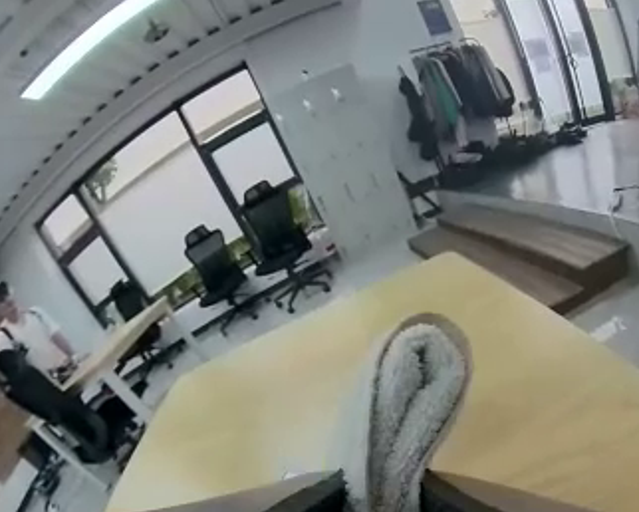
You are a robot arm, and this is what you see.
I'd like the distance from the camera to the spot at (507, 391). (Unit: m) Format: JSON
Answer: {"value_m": 0.187}
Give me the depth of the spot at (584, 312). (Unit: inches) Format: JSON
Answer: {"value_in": 38.6}
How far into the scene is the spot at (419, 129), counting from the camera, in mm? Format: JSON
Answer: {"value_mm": 3055}
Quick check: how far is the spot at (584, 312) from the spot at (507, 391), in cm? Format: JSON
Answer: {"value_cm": 128.1}
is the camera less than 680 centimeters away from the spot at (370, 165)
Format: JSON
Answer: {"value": true}
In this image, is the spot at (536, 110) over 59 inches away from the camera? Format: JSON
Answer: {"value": true}
